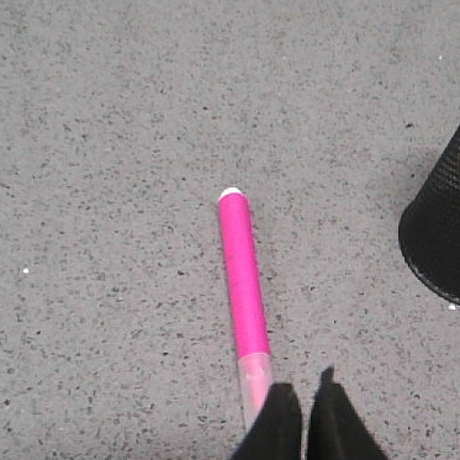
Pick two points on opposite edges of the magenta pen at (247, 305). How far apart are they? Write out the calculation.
Real span ≈ 1.4 cm
Edge pixels: (232, 308), (262, 304)
Span in pixels = sqrt((262 - 232)^2 + (308 - 304)^2) = 30 px
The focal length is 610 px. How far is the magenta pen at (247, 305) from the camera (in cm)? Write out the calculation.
Depth = focal length * real span / span in pixels = 610 * 1.4 / 30 = 28.5 cm
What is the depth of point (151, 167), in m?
0.336
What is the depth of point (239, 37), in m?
0.413
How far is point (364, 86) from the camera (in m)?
0.415
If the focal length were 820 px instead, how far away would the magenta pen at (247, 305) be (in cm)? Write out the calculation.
Depth = focal length * real span / span in pixels = 820 * 1.4 / 30 = 38.3 cm
